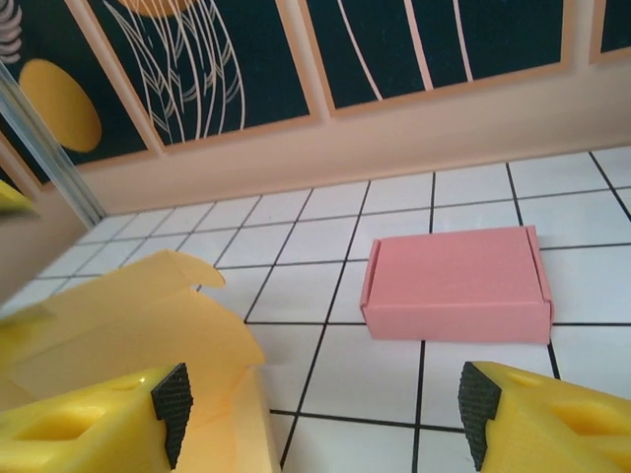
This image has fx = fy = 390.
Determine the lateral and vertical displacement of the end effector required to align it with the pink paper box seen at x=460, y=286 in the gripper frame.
0.122 metres right and 0.111 metres down.
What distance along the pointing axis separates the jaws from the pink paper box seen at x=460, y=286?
0.213 metres.
